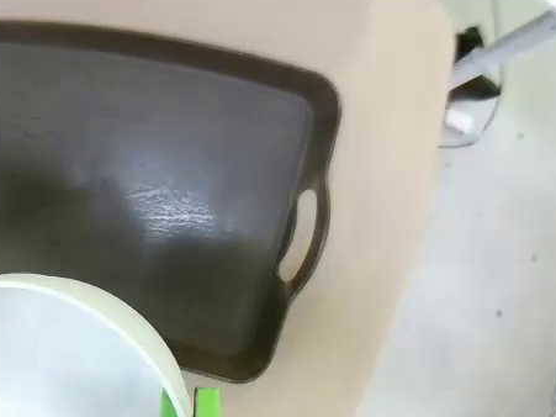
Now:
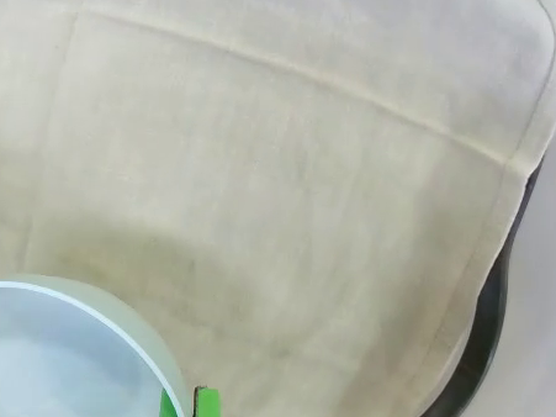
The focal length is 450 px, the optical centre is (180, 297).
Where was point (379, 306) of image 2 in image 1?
[273, 216]
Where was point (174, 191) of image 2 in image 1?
[171, 169]
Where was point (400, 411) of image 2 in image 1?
[295, 267]
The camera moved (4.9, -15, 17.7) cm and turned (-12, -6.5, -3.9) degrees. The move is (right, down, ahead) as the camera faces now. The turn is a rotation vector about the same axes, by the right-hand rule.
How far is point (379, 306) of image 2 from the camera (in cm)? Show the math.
Same point in image 1: (273, 216)
Lens distortion: too large to triangulate
Depth: about 18.3 cm
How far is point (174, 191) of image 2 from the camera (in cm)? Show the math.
Same point in image 1: (171, 169)
Lens distortion: small
With the camera's turn undone = (171, 169) rotated by (12, 6.5, 3.9) degrees = (237, 59)
Disparity in y = 59 - 191 = -132 px
Pixels from centre = 59 - 297 = -238 px
Depth = (focal length * move down - pixels from centre * move ahead) / disparity = (450 * (-15) - (-238) * 17.7) / (-132) = (-6750 - (-4212.6)) / (-132) = -2537.4 / (-132) = 19.2 cm
